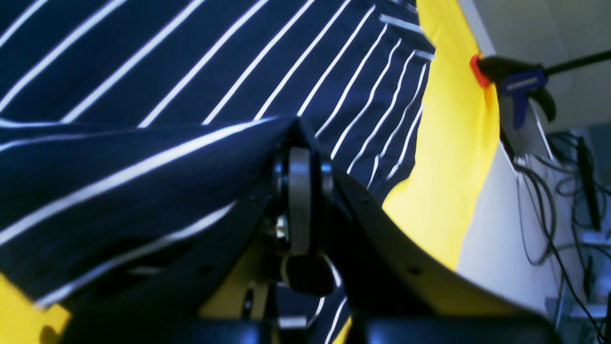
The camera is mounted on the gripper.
is the spot at (348, 105) closer than 450 millimetres to the camera Answer: yep
Need to know how much deeper the spot at (447, 235) is than the spot at (308, 329). Measure in mm. Digits only. Answer: 150
how far away is the spot at (228, 30) from the camera in this shot
Measure in mm. Digits only. Answer: 204
Distance between the spot at (156, 110) and the spot at (447, 235) please
Measure in mm. Digits only. Answer: 384
please estimate depth for the spot at (453, 233)
Measure in mm. Digits only. Answer: 381
Which object has the greater depth, the spot at (156, 110) or the spot at (379, 240)? Answer: spot at (156, 110)
Measure the straight-line distance from the spot at (228, 30) to the spot at (348, 105). Measure in mm. Digits only. Answer: 132
Let me check the distance from the spot at (308, 329) to the spot at (379, 240). Measure in mm. Digits only. Answer: 195
